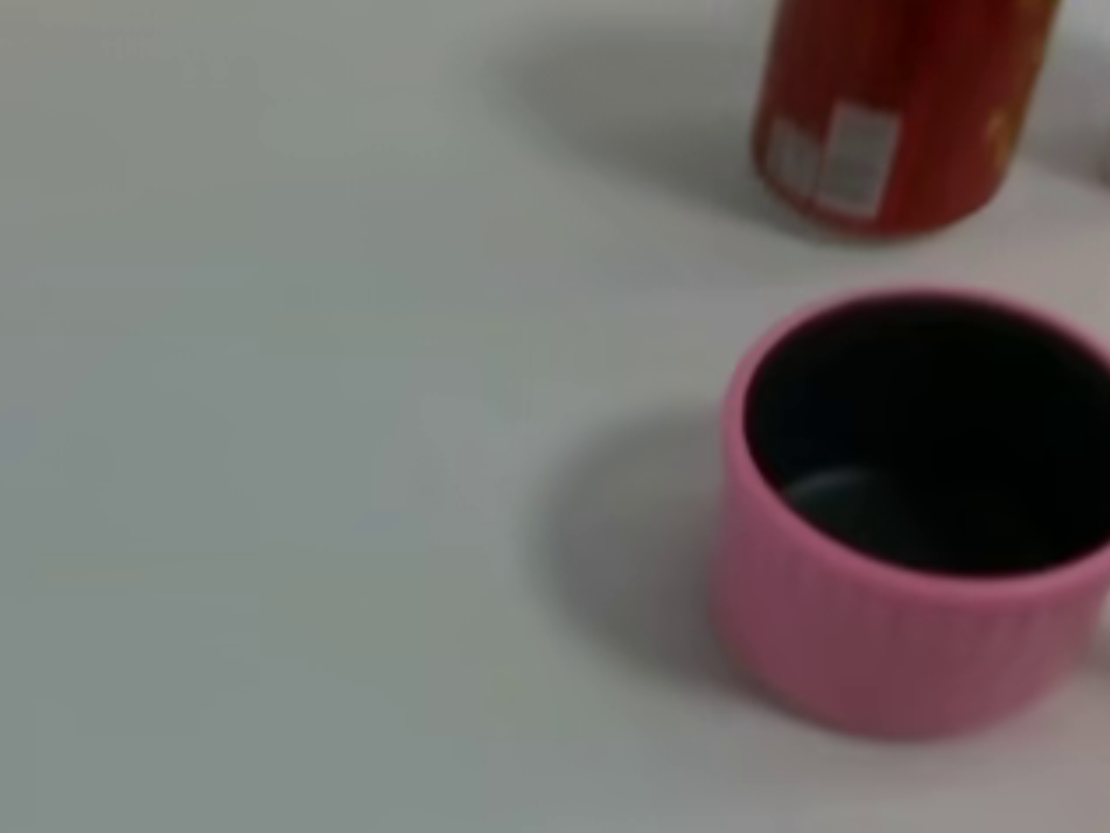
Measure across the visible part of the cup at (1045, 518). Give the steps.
True span ≈ 7.8 cm
Opposite edges: (1045, 316), (1045, 691)
Span in pixels = 691 - 316 = 375 px
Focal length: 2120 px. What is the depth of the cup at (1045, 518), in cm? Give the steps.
Depth = focal length * true span / span in pixels = 2120 * 7.8 / 375 = 44.1 cm
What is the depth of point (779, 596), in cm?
43.9
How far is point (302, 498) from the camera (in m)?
0.504
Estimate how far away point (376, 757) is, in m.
0.454
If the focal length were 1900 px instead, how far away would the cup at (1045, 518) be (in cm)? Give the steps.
Depth = focal length * true span / span in pixels = 1900 * 7.8 / 375 = 39.5 cm
